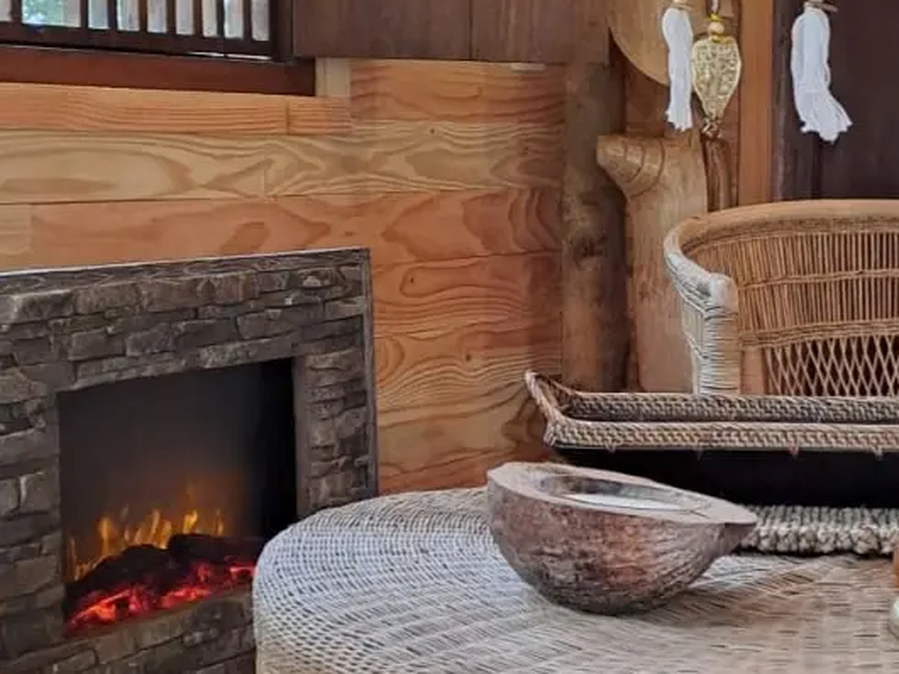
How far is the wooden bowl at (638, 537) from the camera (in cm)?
102.5
